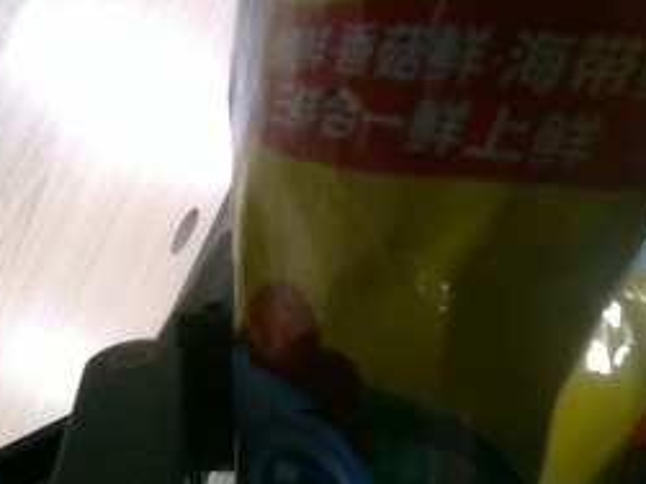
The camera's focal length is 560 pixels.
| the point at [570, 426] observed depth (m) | 0.061 |
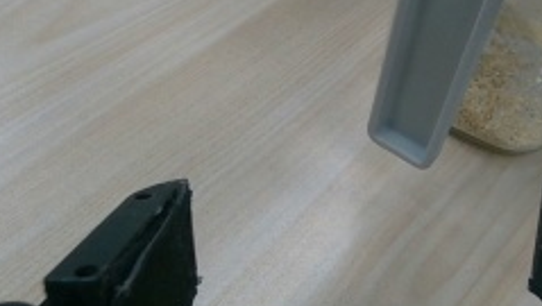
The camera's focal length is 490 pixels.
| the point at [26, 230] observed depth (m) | 0.155 |
